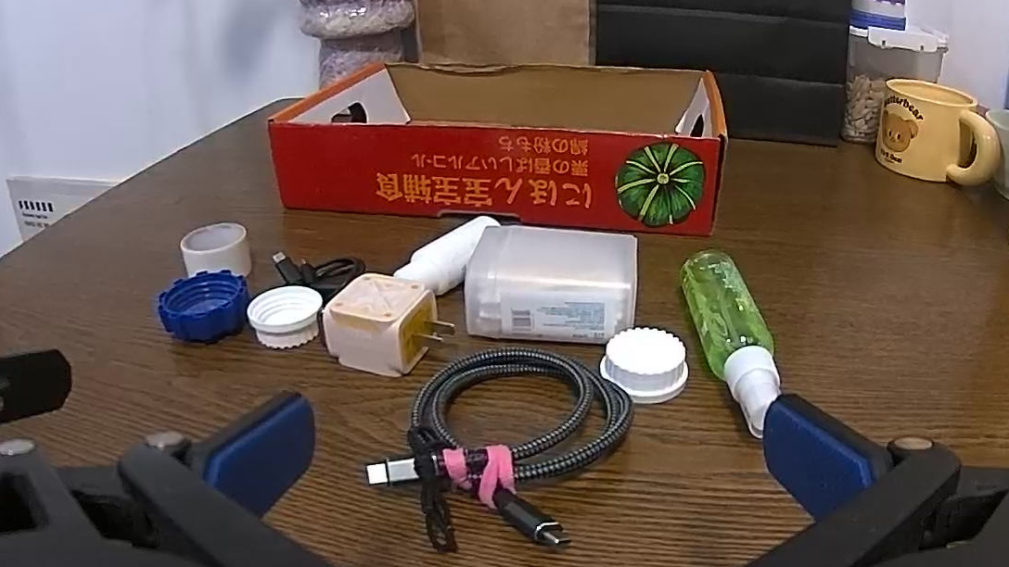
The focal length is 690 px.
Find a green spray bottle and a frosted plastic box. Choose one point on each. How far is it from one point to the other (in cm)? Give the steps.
Green spray bottle: pixel (727, 321), depth ≈ 31.2 cm
Frosted plastic box: pixel (537, 284), depth ≈ 32.9 cm
Gap in the image plane ≈ 9.0 cm
Depth gap = 32.9 - 31.2 = 1.7 cm
Total distance = sqrt(gap in the image plane^2 + depth gap^2) = sqrt(9.0^2 + 1.7^2) = 9.2 cm
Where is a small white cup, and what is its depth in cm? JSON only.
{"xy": [217, 246], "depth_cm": 42.0}
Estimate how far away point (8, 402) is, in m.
0.136
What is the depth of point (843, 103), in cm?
63.4
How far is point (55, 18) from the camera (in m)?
0.920
